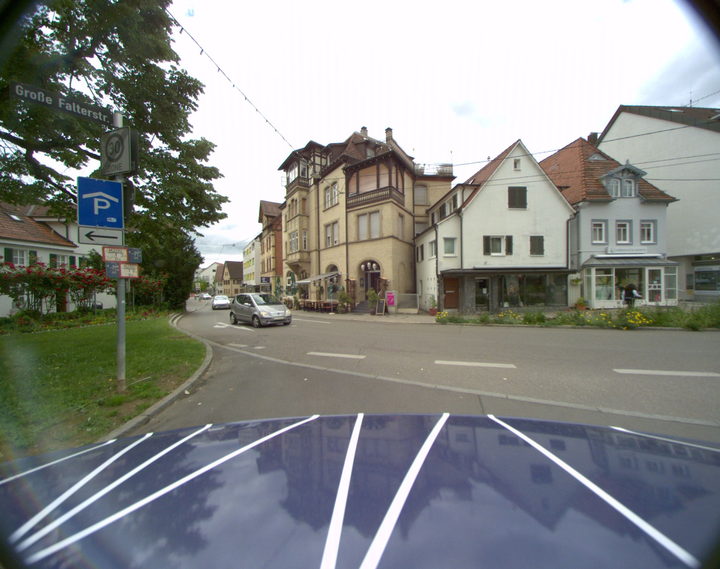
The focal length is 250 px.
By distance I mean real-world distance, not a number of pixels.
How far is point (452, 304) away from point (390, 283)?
13.6 feet

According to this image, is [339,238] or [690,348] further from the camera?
[339,238]

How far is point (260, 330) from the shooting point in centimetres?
1119

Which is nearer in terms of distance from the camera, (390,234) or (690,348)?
(690,348)

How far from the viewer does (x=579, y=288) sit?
15.3m

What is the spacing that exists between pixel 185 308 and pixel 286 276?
1094 cm

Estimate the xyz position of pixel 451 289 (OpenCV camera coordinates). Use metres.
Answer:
(5.49, 0.12, 15.47)

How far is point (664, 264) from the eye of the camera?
14.8 meters

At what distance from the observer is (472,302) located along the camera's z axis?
581 inches

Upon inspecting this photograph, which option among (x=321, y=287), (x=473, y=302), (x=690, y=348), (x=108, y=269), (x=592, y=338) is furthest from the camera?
(x=321, y=287)

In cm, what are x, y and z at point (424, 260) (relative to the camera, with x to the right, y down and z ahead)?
(440, -185, 1766)

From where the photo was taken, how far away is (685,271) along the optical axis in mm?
17128

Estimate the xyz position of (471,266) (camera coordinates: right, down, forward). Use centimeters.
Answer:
(643, -119, 1475)

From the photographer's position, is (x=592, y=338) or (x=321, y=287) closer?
(x=592, y=338)

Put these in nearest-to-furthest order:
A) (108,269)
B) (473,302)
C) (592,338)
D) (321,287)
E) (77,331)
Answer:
1. (592,338)
2. (77,331)
3. (473,302)
4. (108,269)
5. (321,287)

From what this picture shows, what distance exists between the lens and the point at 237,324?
1375 centimetres

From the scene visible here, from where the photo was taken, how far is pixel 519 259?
587 inches

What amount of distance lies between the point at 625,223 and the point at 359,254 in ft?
54.8

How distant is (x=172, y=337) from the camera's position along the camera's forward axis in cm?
829

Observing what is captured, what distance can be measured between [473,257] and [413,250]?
6596 mm

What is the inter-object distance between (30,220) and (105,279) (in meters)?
14.0

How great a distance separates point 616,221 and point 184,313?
30600 mm

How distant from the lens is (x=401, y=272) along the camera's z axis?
61.5 ft
